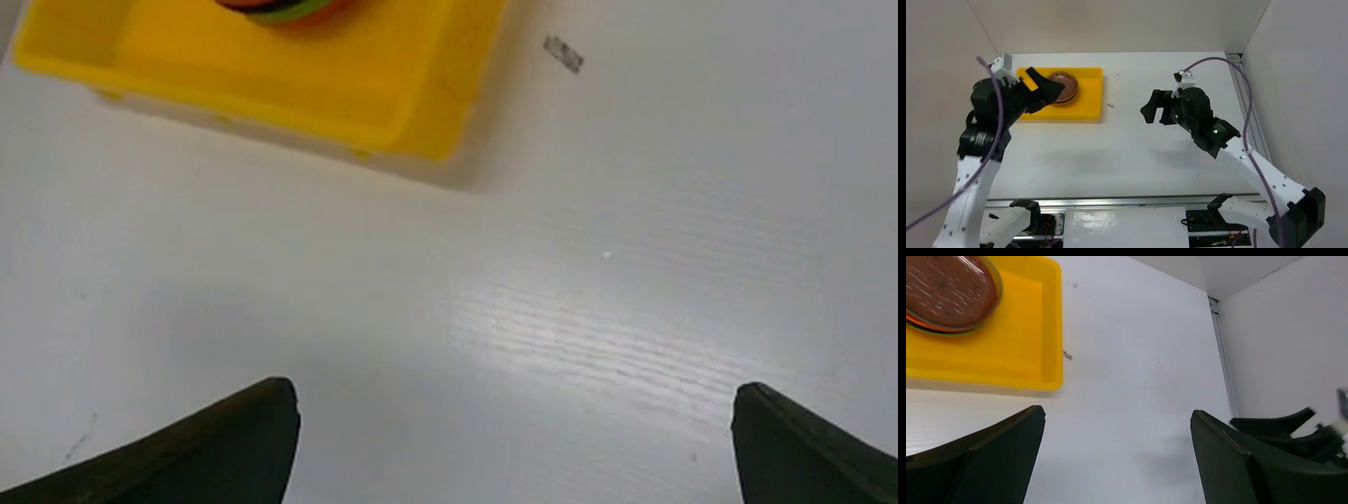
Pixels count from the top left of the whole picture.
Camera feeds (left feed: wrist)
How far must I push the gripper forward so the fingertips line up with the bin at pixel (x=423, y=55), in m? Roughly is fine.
The bin at pixel (x=423, y=55) is 0.26 meters ahead.
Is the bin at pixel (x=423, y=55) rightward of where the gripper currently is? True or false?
False
